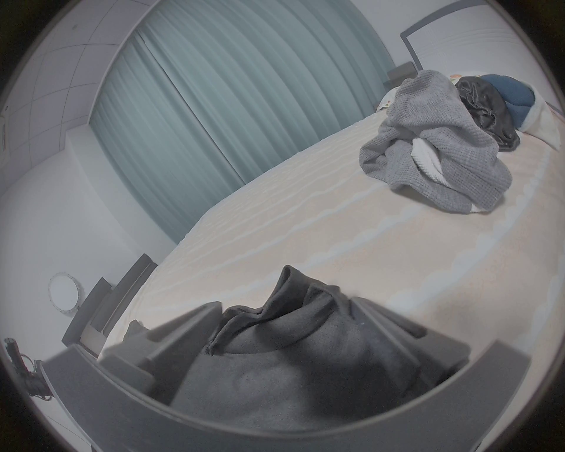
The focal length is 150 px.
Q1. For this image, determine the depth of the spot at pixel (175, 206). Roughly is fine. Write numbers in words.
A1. One hundred sixty-seven centimetres.

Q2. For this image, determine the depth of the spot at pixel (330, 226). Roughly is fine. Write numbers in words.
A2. Nineteen centimetres.

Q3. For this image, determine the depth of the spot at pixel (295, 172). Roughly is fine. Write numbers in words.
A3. Fifty-two centimetres.

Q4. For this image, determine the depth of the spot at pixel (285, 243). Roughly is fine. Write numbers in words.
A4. Twenty-one centimetres.

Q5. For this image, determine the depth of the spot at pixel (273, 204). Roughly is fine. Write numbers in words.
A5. Thirty-seven centimetres.

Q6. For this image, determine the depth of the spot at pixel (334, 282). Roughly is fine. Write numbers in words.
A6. Twelve centimetres.

